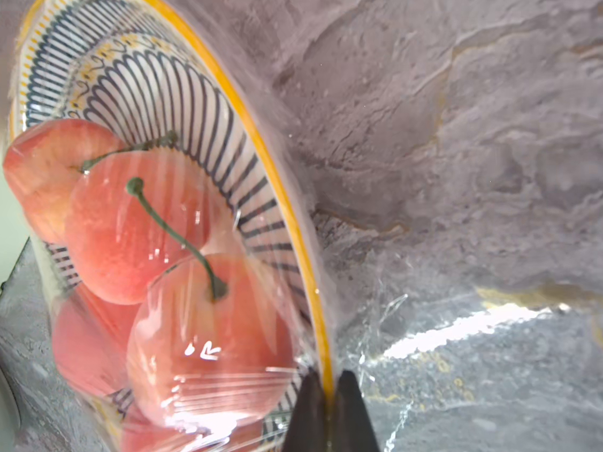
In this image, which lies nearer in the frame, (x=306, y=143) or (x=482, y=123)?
(x=482, y=123)

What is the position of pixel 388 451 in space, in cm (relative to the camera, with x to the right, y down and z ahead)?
(3.8, 8.8, 16.0)

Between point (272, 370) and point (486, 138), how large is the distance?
9.3 centimetres

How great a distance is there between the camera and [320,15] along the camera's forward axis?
11.3cm

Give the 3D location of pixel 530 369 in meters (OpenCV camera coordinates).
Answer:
(0.073, 0.042, 0.113)

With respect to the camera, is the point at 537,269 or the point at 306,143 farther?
the point at 306,143

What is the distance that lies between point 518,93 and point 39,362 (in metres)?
0.465

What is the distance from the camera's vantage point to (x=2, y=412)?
0.461m

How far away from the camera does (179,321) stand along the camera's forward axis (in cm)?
11.9

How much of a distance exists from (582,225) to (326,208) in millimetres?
80

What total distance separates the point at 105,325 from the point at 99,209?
0.184 feet

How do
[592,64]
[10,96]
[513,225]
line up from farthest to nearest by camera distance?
[10,96], [513,225], [592,64]

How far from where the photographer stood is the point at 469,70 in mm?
95

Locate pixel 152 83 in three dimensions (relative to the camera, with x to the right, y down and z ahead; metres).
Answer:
(-0.060, -0.055, 0.145)

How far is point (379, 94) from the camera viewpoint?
0.363 ft

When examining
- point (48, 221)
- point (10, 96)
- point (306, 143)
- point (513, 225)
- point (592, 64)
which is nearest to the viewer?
point (592, 64)

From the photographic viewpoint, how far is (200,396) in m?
0.118

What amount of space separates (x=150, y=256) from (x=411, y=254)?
0.091m

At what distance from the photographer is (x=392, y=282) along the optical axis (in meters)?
0.131

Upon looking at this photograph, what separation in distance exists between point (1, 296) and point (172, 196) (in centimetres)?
38.2

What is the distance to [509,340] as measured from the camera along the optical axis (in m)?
0.114

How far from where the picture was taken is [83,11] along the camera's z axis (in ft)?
0.466
